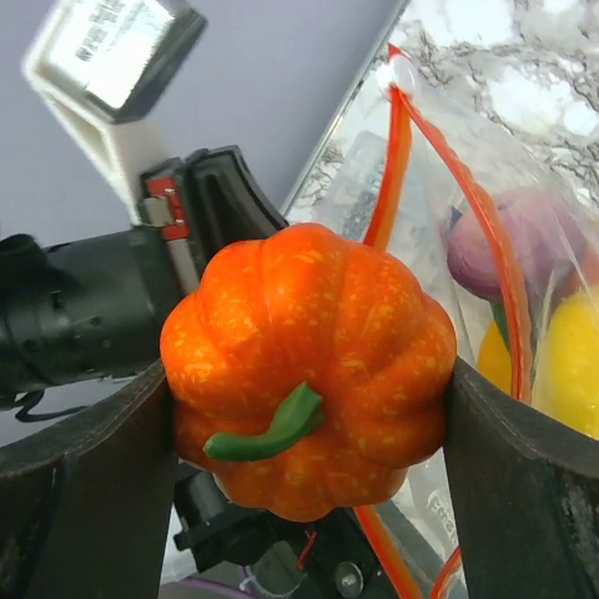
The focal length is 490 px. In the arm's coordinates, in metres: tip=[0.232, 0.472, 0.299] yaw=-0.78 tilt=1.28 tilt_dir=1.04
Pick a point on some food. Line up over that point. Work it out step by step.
Food: at (307, 315)
Spot straight below the gripper: (317, 367)
Offset right in the image ≈ 0.029 m (measured parallel to the ground, though from here the point appears left of the landing spot)
Offset up in the image ≈ 0.002 m
Image right, in the arm's axes = (cos(yaw), sin(yaw)) = (cos(-0.78), sin(-0.78)) = (0.711, -0.703)
Image up, in the arm's axes = (-sin(yaw), cos(yaw)) = (0.703, 0.711)
Move = offset right × image right + offset up × image up = 0.029 × (0.711, -0.703) + 0.002 × (0.703, 0.711) = (0.022, -0.019) m
Target = tip + move = (0.232, 0.472) + (0.022, -0.019) = (0.254, 0.453) m
Distance to move = √(0.022² + (-0.019)²) = 0.029 m
Lined up already (within 0.02 m)? 0.029 ≥ 0.02, so no
